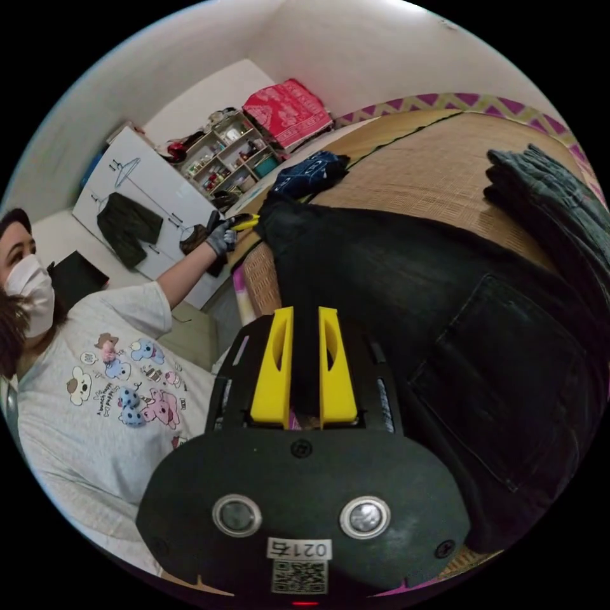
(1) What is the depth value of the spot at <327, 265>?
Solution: approx. 289 mm
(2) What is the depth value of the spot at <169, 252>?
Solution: approx. 1745 mm
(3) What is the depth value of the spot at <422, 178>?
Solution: approx. 284 mm
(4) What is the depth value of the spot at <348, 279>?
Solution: approx. 248 mm
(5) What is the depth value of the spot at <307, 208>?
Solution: approx. 468 mm
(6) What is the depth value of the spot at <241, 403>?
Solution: approx. 62 mm
